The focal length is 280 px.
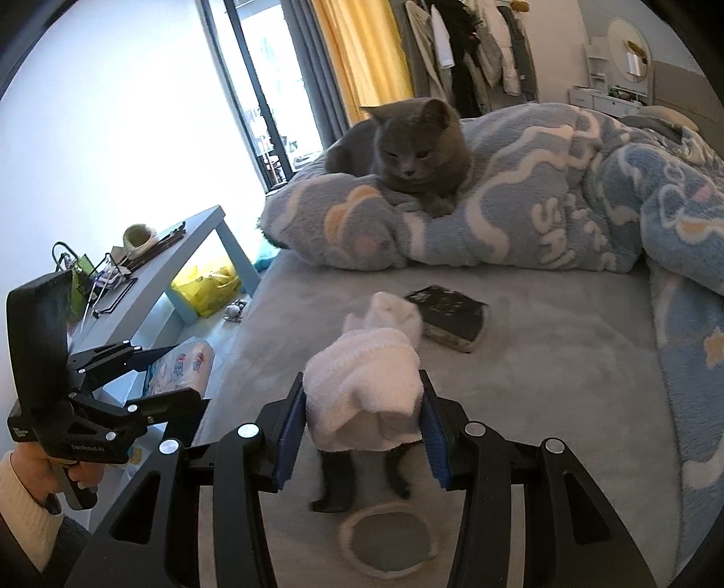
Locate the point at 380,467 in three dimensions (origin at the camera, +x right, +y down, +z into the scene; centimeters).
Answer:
(1.2, 10.0, 15.1)

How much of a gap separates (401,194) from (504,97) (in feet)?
6.383

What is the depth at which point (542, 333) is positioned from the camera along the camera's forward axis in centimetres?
20.4

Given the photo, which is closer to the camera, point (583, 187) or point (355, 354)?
point (355, 354)

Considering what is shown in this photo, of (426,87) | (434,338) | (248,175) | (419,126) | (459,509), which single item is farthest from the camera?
(248,175)

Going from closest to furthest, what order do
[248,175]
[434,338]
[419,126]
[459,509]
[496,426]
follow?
1. [459,509]
2. [496,426]
3. [434,338]
4. [419,126]
5. [248,175]

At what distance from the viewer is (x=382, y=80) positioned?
4.351ft

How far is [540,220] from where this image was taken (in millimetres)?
226

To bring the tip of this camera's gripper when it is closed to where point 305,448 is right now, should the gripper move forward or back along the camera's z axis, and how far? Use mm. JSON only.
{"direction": "forward", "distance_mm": 38}

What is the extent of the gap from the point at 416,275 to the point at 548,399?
18.8 cm

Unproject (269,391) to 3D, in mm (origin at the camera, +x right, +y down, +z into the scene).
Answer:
(-76, 72, 214)

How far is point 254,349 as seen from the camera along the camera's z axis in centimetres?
26.1

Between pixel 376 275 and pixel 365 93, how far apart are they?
65.59 inches

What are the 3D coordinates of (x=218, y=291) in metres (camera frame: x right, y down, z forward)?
(-0.644, -0.062, 1.139)

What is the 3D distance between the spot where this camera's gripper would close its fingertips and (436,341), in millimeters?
110

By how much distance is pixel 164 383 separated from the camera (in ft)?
0.551

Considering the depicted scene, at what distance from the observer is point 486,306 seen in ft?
0.755

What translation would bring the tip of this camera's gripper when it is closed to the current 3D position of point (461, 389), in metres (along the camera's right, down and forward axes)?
(0.070, 0.024, 0.055)

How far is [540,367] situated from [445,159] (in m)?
0.229

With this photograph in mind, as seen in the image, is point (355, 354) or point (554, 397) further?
point (554, 397)

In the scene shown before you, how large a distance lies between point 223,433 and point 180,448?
0.506 ft

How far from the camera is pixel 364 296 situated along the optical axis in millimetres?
285

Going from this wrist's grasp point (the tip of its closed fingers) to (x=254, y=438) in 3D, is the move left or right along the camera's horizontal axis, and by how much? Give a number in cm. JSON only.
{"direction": "left", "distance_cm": 3.3}

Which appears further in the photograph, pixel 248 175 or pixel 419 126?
pixel 248 175

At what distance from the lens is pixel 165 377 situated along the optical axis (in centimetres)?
17.1

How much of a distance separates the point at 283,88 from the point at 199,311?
182.5cm

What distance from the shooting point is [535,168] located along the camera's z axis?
0.226 metres
